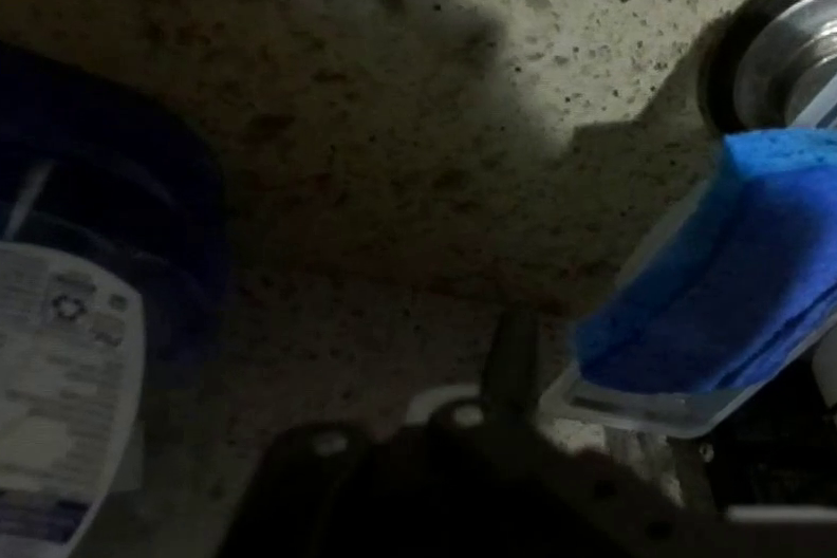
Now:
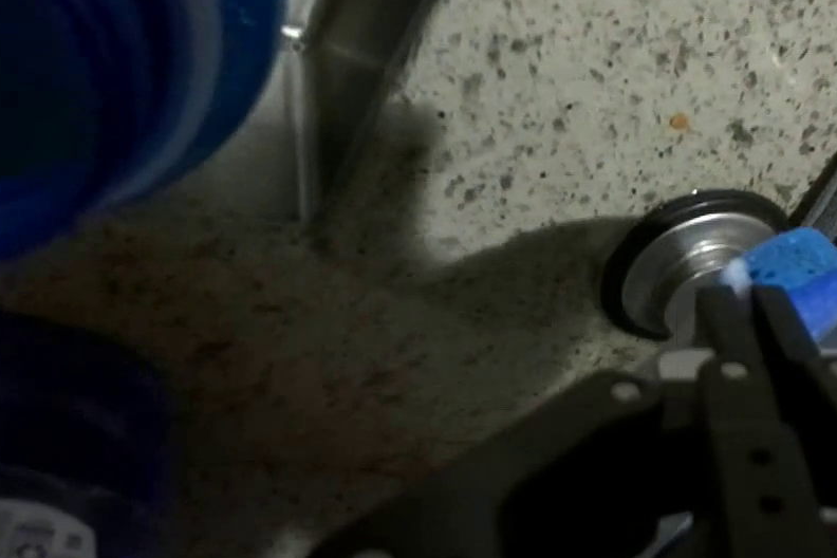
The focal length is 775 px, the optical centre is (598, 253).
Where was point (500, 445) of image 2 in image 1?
on the gripper
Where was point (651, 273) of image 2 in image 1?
[769, 61]
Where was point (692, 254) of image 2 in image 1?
[821, 35]
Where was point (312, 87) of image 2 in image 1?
out of view
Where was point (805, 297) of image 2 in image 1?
moved
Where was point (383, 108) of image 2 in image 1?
out of view
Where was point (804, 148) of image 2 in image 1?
out of view
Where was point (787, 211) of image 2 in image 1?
out of view
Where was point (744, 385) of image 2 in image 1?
on the gripper
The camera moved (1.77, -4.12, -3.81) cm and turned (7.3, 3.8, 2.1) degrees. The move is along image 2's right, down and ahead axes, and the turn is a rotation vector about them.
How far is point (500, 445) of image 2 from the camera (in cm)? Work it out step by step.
Match in image 1: it moves with the camera, so can't triangulate
Estimated depth ≈ 10.7 cm
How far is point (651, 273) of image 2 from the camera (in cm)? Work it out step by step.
Match in image 1: (769, 61)
Lens distortion: small
Without the rotation = (769, 61) rotated by (-7.3, -3.8, -2.1) degrees = (707, 160)
Disparity in y = 160 - 273 = -113 px
Pixels from centre = 160 - 253 = -93 px
Depth = (focal length * move down - pixels from centre * move ahead) / disparity = (775 * (-4.12) - (-93) * (-3.81)) / (-113) = (-3193 - 354.33) / (-113) = -3547.33 / (-113) = 31.4 cm
